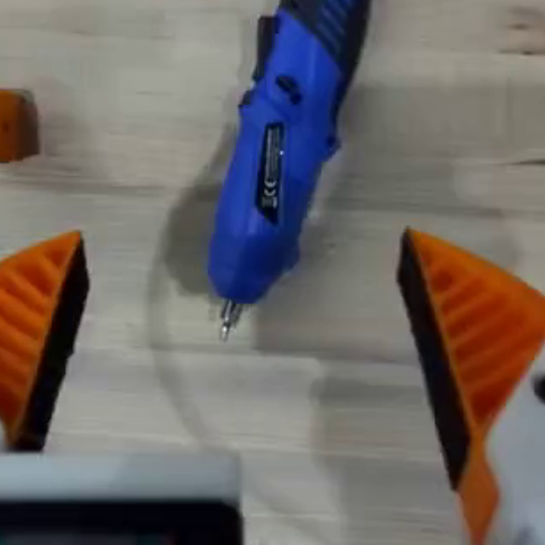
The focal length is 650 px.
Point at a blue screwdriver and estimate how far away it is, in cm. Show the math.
Pixel: (311, 38)
Endpoints: (240, 120), (338, 142)
Size in the image = sqrt((338 - 240)^2 + (142 - 120)^2) = 100 px
Actual size: about 5.3 cm
Distance from the camera = focal length * actual size / size in the image = 650 * 5.3 / 100 = 34.5 cm
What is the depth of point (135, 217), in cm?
37.6
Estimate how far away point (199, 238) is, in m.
0.38
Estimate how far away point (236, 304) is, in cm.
35.2
